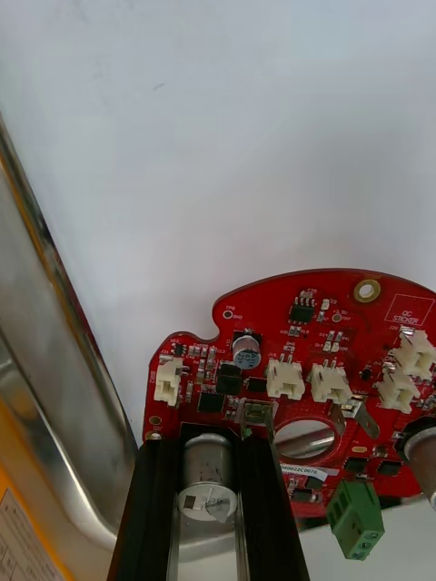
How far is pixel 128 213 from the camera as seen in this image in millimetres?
115

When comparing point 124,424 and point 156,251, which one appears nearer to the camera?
point 156,251

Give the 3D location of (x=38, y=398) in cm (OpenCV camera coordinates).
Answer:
(-5.2, 3.5, 10.7)

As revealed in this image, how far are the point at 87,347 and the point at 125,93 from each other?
0.275ft

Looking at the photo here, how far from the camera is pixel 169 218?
4.60 inches

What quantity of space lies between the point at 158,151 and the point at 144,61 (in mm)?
24

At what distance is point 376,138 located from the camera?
114 mm

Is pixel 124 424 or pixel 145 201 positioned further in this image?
pixel 124 424

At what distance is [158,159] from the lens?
11.0cm

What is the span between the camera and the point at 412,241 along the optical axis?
12.8 centimetres

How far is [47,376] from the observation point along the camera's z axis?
0.11 m

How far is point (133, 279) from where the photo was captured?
12.3 cm

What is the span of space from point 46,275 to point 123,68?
0.219 ft

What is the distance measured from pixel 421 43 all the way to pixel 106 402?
0.16 meters

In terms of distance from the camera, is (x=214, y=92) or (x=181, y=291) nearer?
(x=214, y=92)

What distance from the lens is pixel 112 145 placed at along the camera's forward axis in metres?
0.11

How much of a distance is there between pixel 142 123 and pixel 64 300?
6.2 centimetres

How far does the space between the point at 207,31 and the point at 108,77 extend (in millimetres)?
31

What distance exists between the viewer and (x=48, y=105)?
0.334ft

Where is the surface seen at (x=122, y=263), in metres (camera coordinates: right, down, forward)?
(-0.029, -0.006, 0.120)

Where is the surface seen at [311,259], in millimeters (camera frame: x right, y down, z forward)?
(36, -8, 126)
